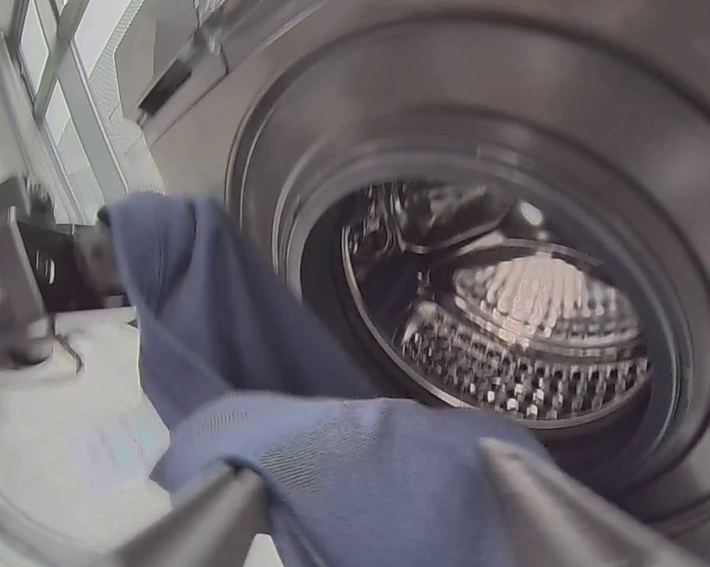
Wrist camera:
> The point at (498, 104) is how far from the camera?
The camera is 0.175 meters from the point at (498, 104).
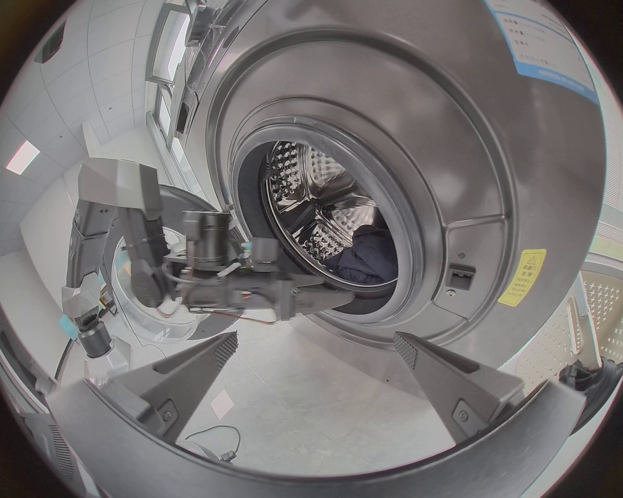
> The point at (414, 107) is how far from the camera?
The camera is 0.068 meters from the point at (414, 107).
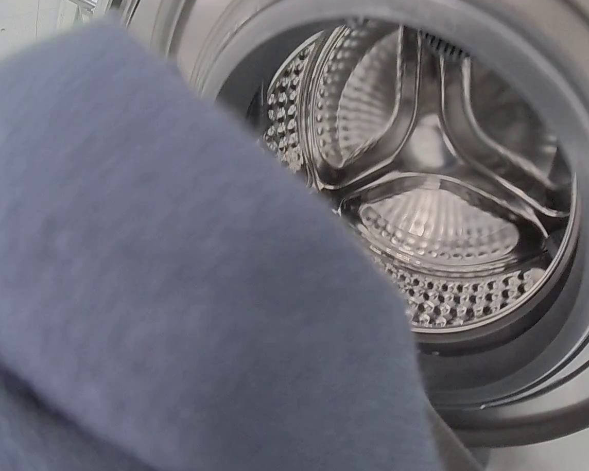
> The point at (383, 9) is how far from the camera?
The camera is 0.077 meters from the point at (383, 9).
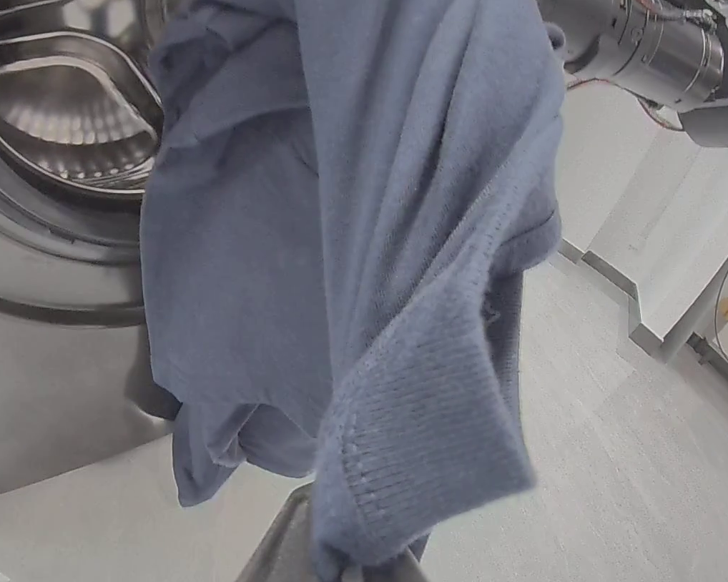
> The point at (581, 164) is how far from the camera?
The camera is 2.093 meters from the point at (581, 164).
